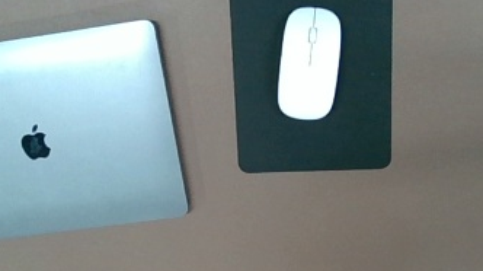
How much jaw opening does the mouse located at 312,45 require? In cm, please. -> 5.7
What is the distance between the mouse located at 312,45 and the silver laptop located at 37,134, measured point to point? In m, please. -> 0.307
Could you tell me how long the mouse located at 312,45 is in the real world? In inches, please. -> 4.3
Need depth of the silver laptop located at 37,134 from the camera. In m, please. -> 0.602
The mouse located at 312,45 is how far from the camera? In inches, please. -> 21.9
